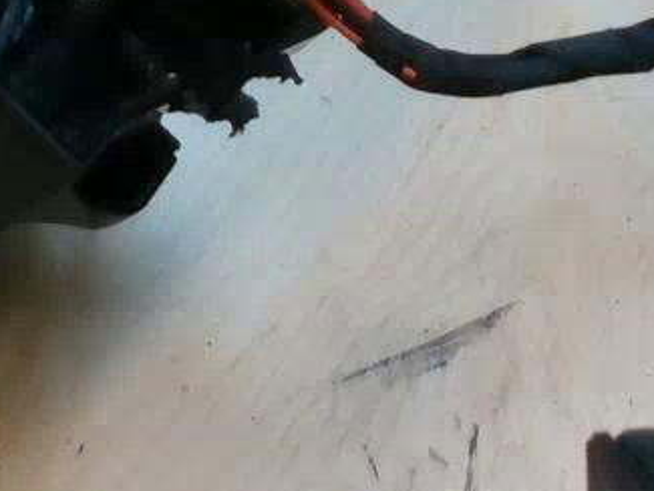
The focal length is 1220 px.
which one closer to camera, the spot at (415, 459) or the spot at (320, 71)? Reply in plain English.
Measured from the camera, the closer of the spot at (415, 459) and the spot at (320, 71) is the spot at (415, 459).
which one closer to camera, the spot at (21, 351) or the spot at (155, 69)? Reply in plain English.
Measured from the camera, the closer of the spot at (21, 351) and the spot at (155, 69) is the spot at (155, 69).
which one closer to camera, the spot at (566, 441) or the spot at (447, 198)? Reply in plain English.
Measured from the camera, the closer of the spot at (566, 441) and the spot at (447, 198) is the spot at (566, 441).
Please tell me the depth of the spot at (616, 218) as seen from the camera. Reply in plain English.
The estimated depth of the spot at (616, 218) from the camera is 44.4 centimetres.
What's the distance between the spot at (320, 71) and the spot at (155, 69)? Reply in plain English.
The distance of the spot at (320, 71) from the spot at (155, 69) is about 25.9 centimetres.
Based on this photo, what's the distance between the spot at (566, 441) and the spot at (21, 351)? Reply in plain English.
The spot at (566, 441) and the spot at (21, 351) sit about 16.7 centimetres from each other.
